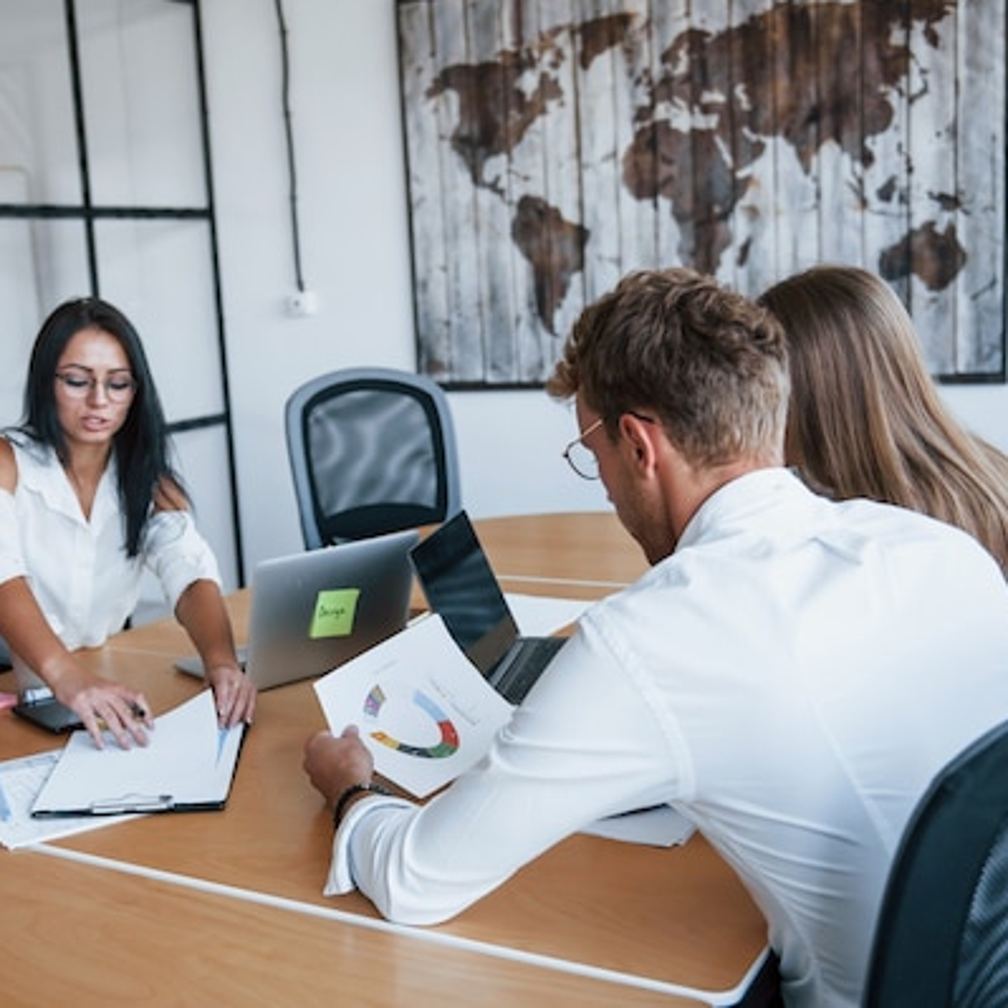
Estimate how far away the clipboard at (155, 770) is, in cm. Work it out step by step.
Edges: (32, 814), (245, 723)
True size ≈ 29.8 cm
Size in pixels = √((245 - 32)² + (814 - 723)²) = 232 px
Focal length ≈ 1290 px
Distance = focal length · true size / size in pixels = 1290 · 29.8 / 232 = 165.7 cm
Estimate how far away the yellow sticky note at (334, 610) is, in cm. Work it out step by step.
Edges: (334, 589), (334, 638)
True size ≈ 7.5 cm
Size in pixels = 638 - 589 = 49 px
Distance = focal length · true size / size in pixels = 1290 · 7.5 / 49 = 197.4 cm
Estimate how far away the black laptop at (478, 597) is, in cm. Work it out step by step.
Edges: (428, 535), (539, 678)
True size ≈ 27.4 cm
Size in pixels = √((539 - 428)² + (678 - 535)²) = 181 px
Distance = focal length · true size / size in pixels = 1290 · 27.4 / 181 = 195.3 cm
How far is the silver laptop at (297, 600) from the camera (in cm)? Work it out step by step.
Edges: (256, 687), (418, 532)
True size ≈ 34.5 cm
Size in pixels = √((418 - 256)² + (687 - 532)²) = 224 px
Distance = focal length · true size / size in pixels = 1290 · 34.5 / 224 = 198.7 cm
